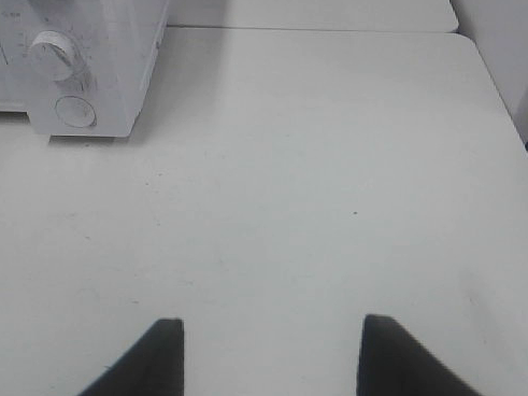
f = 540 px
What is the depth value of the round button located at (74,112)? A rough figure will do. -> about 51cm
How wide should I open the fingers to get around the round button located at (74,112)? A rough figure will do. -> about 4cm
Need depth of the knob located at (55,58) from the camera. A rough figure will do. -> about 44cm
